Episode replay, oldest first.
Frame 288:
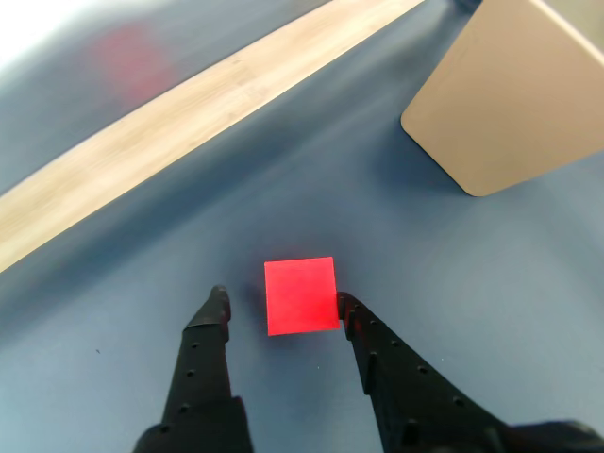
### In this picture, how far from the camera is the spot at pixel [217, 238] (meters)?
I'd estimate 0.18 m.

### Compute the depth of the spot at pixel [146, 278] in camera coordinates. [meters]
0.17 m or so.

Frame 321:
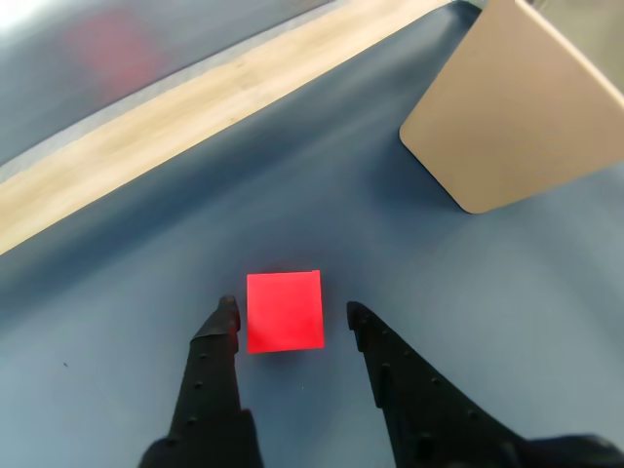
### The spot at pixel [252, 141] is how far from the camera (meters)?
About 0.19 m.

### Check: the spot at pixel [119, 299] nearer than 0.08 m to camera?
no

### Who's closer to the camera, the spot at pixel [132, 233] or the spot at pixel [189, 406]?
The spot at pixel [189, 406] is closer to the camera.

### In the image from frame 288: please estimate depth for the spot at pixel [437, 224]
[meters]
Around 0.20 m.

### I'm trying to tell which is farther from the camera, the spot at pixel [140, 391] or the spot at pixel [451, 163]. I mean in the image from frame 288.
My answer is the spot at pixel [451, 163].

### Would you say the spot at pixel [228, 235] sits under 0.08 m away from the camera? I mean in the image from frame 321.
no

